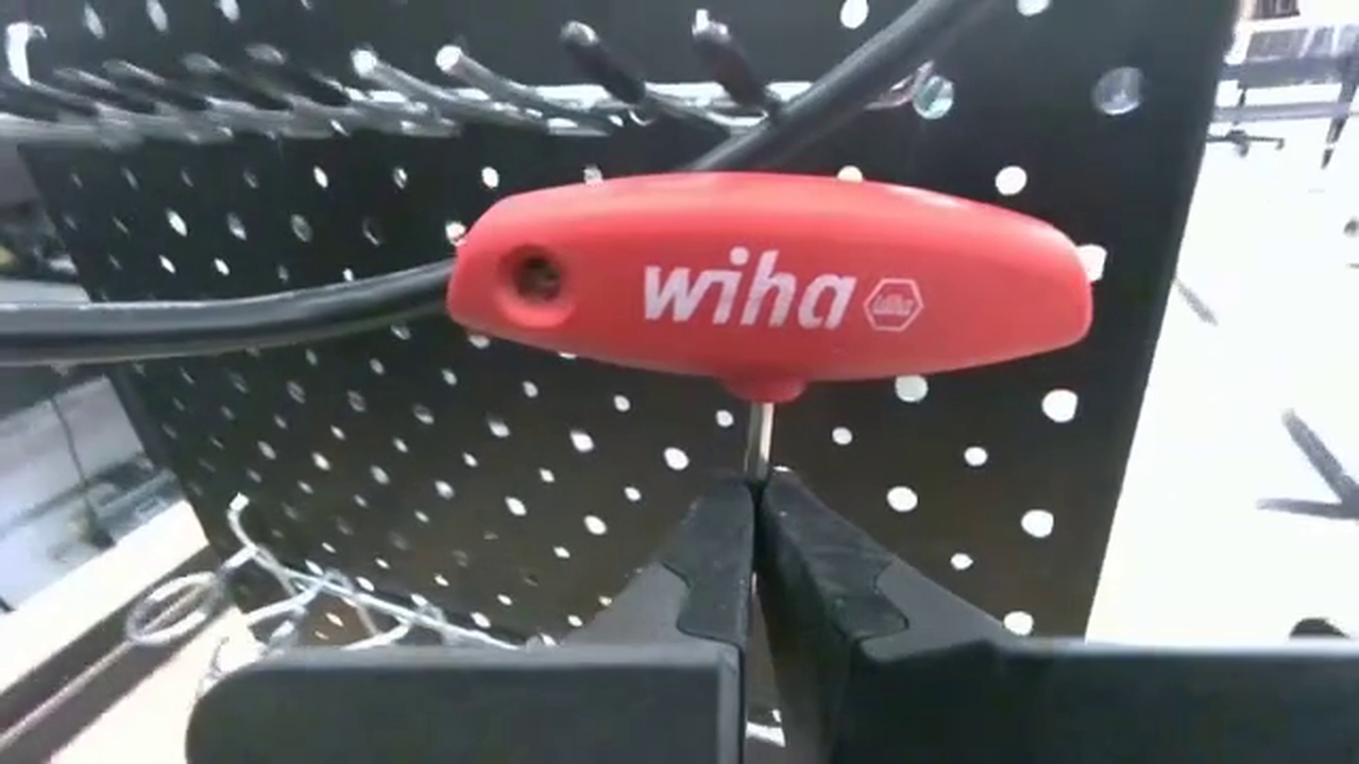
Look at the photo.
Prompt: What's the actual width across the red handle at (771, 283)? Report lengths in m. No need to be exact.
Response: Approximately 0.03 meters.

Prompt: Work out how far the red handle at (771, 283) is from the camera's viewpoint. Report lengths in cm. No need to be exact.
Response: Roughly 8 centimeters.

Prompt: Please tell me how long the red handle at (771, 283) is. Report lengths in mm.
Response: Looks like 80 millimeters.

